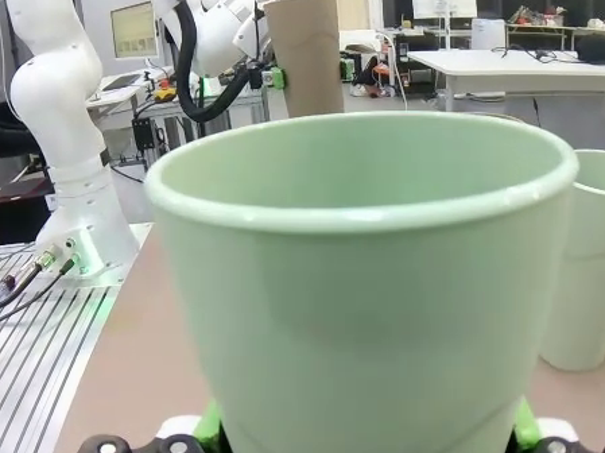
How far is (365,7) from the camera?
221.0 centimetres

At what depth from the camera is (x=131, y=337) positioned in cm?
44.6

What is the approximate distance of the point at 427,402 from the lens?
0.07 meters

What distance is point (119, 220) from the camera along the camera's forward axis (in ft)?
2.76

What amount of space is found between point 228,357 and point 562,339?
33.6 centimetres

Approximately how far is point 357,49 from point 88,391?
6.918 ft

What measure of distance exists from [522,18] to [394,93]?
1.88 meters

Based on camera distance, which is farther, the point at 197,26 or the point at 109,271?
the point at 109,271

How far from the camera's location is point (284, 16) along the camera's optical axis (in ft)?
1.63

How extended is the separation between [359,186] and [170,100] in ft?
7.62

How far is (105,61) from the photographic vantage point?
3314 mm

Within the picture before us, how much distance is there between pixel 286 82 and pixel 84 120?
41.0cm

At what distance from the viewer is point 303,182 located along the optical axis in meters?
0.12

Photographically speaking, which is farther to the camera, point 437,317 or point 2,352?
point 2,352

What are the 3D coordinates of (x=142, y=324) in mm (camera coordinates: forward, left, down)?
(466, 163, 98)

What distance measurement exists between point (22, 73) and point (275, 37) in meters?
0.43

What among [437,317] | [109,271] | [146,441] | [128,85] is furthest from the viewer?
[128,85]

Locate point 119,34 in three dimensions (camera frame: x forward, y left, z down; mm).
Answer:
(3015, 1285, -1316)

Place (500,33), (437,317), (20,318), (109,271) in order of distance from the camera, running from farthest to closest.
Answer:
(500,33), (109,271), (20,318), (437,317)

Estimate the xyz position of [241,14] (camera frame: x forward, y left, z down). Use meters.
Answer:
(0.676, 0.094, -0.317)

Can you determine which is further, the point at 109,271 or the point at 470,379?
the point at 109,271

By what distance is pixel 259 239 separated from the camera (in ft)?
0.19

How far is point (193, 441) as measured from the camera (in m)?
0.09
